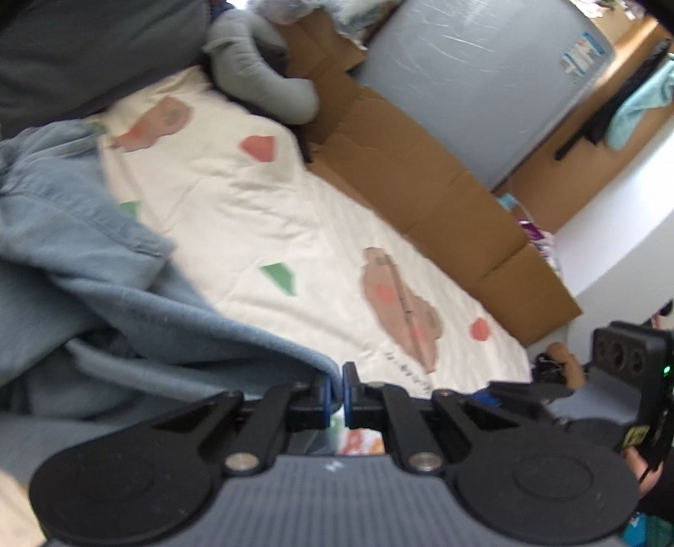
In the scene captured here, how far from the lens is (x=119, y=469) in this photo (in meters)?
0.049

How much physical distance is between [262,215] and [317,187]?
0.613 feet

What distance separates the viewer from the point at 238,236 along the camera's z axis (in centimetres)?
41.0

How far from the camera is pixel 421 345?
0.517 m

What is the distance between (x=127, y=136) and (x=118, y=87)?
96 millimetres

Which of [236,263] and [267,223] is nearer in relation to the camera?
[236,263]

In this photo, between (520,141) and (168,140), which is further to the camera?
(520,141)

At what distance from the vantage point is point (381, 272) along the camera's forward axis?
1.872 ft

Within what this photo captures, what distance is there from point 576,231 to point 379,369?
2.526ft

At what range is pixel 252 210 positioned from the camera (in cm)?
45.1

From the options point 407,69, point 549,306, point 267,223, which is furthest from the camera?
point 549,306

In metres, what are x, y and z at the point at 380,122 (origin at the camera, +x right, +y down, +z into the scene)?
(0.110, -0.416, 0.641)

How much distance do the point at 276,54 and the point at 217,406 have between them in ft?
2.451

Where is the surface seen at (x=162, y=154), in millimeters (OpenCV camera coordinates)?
(-261, -223, 387)

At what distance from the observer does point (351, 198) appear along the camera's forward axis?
720 mm

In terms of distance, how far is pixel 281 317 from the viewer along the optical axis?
0.382 m

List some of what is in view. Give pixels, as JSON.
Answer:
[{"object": "trousers", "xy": [126, 311]}]

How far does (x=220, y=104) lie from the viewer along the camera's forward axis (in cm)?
45.8
